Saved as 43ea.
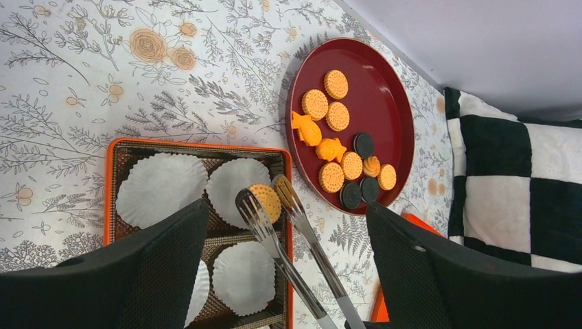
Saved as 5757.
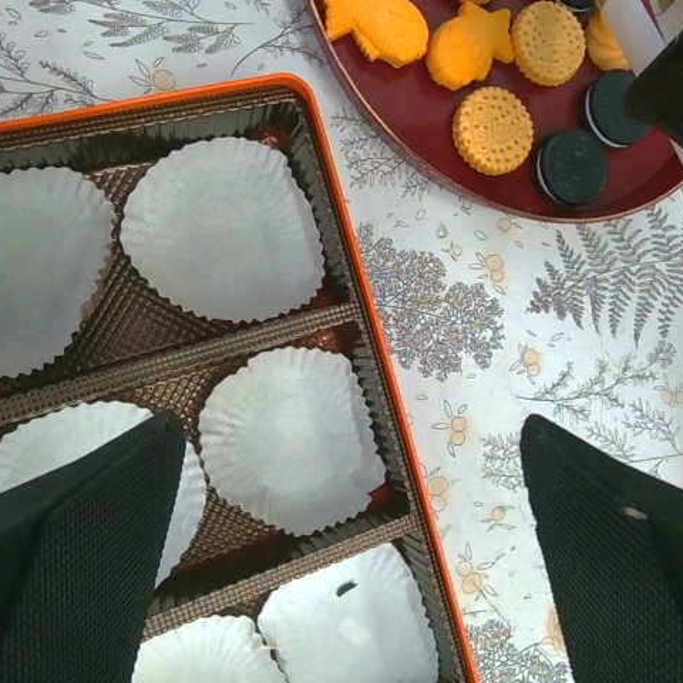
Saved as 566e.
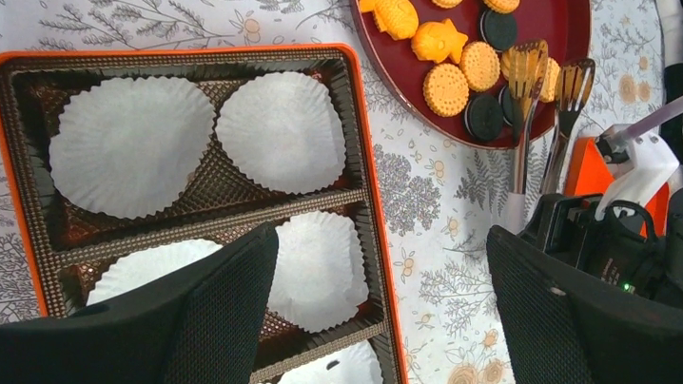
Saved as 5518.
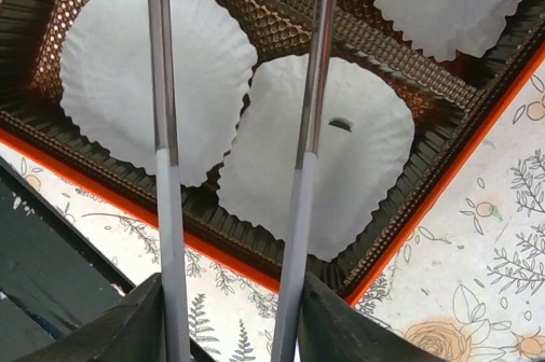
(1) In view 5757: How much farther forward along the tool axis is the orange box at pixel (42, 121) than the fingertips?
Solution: Around 0.135 metres
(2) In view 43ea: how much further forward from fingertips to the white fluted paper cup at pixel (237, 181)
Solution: Around 0.151 metres
